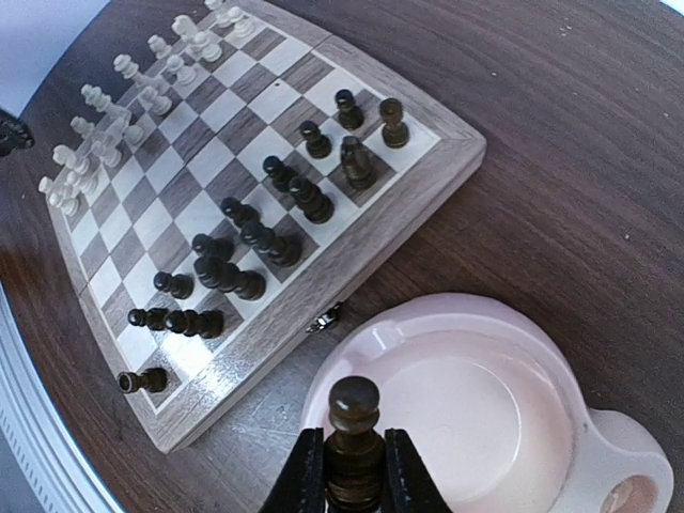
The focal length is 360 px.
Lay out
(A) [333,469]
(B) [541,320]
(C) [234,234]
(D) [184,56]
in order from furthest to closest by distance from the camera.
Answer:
(D) [184,56], (C) [234,234], (B) [541,320], (A) [333,469]

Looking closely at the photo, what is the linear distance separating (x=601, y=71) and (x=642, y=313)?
188 millimetres

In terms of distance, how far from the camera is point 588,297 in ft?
0.608

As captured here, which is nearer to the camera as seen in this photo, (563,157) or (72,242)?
(563,157)

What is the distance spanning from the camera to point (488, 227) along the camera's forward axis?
0.209 metres

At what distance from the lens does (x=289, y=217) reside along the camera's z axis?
0.691ft

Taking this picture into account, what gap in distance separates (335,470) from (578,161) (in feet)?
0.764

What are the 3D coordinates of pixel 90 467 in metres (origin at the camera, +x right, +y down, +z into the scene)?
(-0.229, 0.191, 0.227)

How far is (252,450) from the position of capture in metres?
0.206

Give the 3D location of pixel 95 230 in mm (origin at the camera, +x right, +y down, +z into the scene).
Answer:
(-205, -19, 246)

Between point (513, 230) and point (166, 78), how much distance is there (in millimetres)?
306

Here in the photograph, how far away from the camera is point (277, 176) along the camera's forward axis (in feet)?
0.652

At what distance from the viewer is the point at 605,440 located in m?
0.124

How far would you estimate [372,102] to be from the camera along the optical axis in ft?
0.712

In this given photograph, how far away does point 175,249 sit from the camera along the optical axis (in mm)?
223

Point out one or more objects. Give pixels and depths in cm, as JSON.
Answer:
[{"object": "pink double bowl", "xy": [513, 332], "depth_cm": 14.6}, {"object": "dark pawn", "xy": [353, 410], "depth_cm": 7.2}, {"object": "metal latch", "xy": [326, 316], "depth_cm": 20.3}]

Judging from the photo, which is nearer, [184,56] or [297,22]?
[297,22]

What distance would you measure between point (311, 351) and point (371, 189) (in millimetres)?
102
